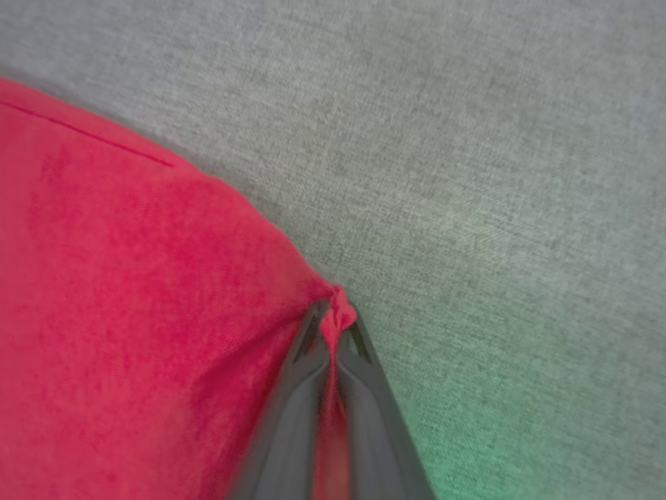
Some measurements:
If I drew a straight line from point (646, 255) to point (481, 371), how long would it be? (in centimetres) The distance is about 6.2cm.
What distance is point (250, 55) from the camera at? (in centimetres) About 10.5cm from the camera.
Give me the range from the camera to point (28, 143). (in centimetres) The depth is 9.3cm.
What is the depth value of point (646, 255)? (in centimetres) Looks like 10.3cm.
Camera distance of point (220, 153)? (in centimetres) Its depth is about 10.1cm.
